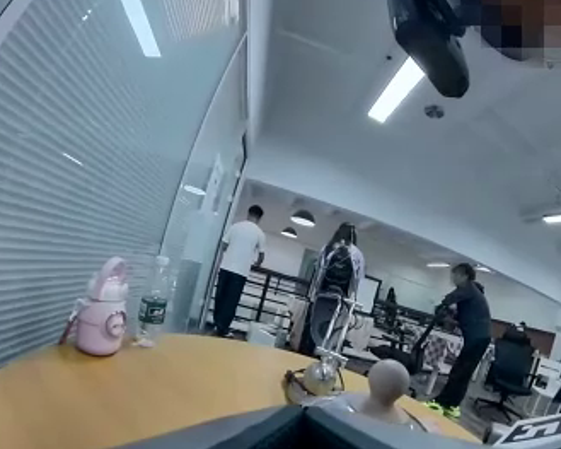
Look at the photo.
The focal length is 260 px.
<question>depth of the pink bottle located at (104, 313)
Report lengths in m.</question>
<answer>0.4 m</answer>
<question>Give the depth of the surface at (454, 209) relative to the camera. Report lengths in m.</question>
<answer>3.8 m</answer>
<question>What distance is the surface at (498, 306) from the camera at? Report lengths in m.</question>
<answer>4.3 m</answer>
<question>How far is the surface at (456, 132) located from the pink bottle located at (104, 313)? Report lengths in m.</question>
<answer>4.3 m</answer>
